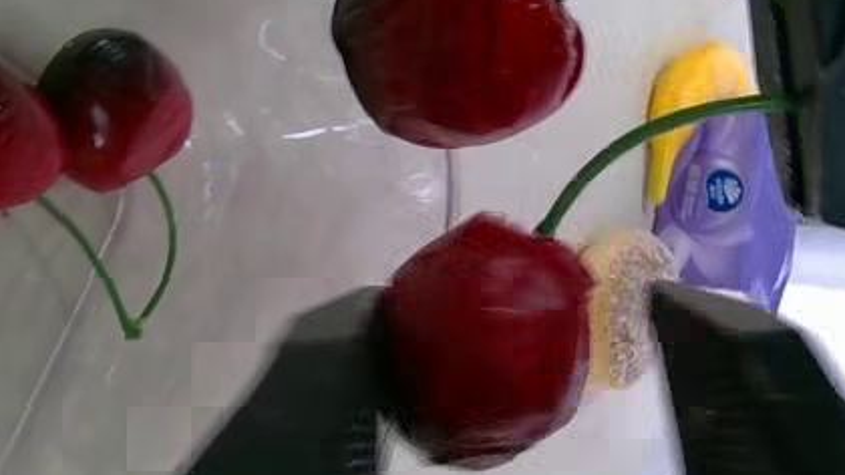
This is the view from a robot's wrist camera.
What's the actual width across the freed cherry @ (485, 310)?
=> Approx. 0.023 meters.
distance from camera to the freed cherry @ (485, 310)?
=> Approx. 0.084 meters.
please estimate depth for the red cherry @ (459, 45)
=> Approx. 0.089 meters.
